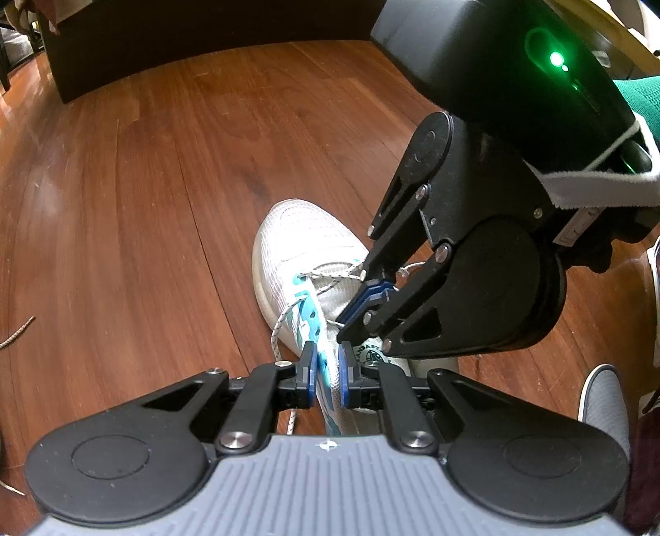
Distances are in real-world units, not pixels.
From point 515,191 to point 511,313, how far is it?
0.040 m

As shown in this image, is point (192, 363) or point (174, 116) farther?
point (174, 116)

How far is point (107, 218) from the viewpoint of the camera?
288 mm

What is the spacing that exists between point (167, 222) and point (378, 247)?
24.1cm

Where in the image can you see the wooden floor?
(164, 164)

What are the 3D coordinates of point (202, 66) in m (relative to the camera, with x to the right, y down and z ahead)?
(-0.249, -0.418, 0.478)

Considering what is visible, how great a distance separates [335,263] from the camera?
0.227m

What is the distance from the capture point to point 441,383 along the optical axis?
0.089 metres

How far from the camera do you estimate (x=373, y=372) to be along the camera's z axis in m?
0.110

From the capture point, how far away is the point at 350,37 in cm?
62.8

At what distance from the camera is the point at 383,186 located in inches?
14.46

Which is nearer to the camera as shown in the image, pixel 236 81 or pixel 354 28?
pixel 236 81

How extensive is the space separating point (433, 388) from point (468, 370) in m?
0.216

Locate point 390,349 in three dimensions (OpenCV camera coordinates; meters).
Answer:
(0.029, 0.034, 0.135)

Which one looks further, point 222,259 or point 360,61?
point 360,61

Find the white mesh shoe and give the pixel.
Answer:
(300,235)

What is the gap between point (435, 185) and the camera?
0.134 m

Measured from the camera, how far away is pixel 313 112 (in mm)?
425

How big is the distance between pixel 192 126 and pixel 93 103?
29.0cm
